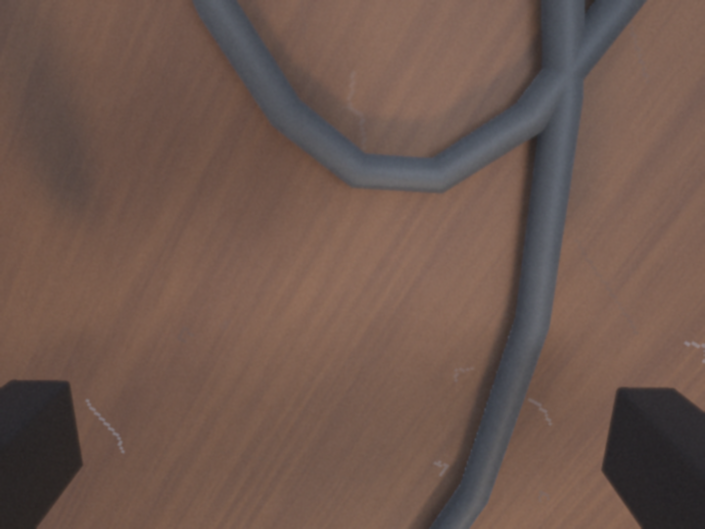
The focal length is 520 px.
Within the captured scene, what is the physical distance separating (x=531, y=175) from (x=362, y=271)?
35 mm

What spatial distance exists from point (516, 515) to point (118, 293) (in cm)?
9.7

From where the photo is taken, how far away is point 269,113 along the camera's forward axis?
8.4cm

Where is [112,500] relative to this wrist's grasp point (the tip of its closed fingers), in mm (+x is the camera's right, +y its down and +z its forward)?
(-51, 27, 36)

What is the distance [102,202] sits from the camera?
0.308 feet

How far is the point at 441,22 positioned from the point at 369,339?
58 mm

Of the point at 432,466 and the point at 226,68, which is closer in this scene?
the point at 226,68

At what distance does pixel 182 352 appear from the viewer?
0.10 m

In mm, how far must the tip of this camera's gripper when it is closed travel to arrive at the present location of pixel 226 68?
62

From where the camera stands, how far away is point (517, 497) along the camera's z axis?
114 millimetres

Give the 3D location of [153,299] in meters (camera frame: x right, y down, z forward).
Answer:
(-0.038, 0.007, 0.099)

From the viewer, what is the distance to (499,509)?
115 millimetres

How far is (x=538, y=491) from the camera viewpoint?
0.371 feet

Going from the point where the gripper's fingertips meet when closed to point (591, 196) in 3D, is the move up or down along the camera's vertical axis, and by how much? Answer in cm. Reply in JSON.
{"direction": "up", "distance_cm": 3.7}

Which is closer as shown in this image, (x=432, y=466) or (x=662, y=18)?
(x=662, y=18)

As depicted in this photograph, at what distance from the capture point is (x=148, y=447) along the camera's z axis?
0.11 meters

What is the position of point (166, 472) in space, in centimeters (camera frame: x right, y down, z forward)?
(-4.0, 4.5, 11.1)

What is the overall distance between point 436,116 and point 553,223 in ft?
0.09

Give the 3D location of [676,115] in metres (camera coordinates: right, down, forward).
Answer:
(0.056, -0.026, 0.090)

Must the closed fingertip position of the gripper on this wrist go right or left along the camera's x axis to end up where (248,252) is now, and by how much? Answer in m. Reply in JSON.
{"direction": "left", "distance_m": 0.018}

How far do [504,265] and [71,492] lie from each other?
103 millimetres

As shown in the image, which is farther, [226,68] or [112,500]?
[112,500]

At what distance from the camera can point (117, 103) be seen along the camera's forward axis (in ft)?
0.29

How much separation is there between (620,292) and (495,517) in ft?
0.19

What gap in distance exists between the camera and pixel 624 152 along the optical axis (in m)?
0.09
